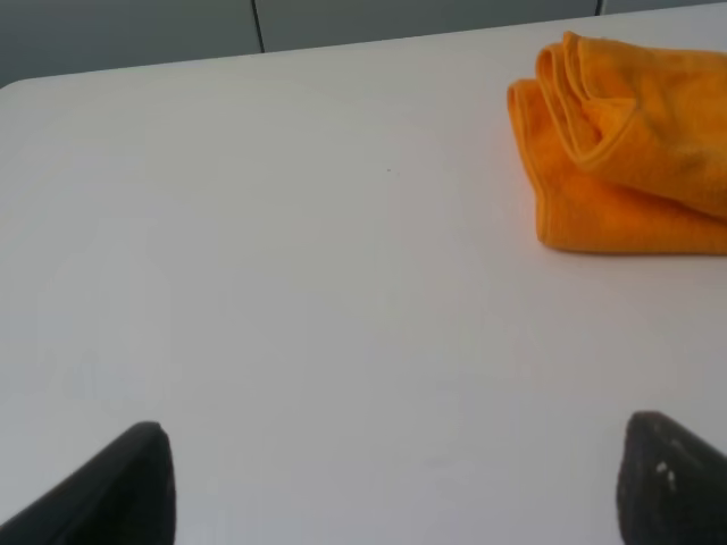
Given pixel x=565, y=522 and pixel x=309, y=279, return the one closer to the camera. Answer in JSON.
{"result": "pixel x=565, y=522"}
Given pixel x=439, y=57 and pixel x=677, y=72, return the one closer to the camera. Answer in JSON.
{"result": "pixel x=677, y=72"}
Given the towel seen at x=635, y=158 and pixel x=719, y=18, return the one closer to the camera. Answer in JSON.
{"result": "towel seen at x=635, y=158"}
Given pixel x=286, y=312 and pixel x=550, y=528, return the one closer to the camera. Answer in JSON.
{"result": "pixel x=550, y=528"}
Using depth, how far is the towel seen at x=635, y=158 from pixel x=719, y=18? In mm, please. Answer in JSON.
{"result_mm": 314}
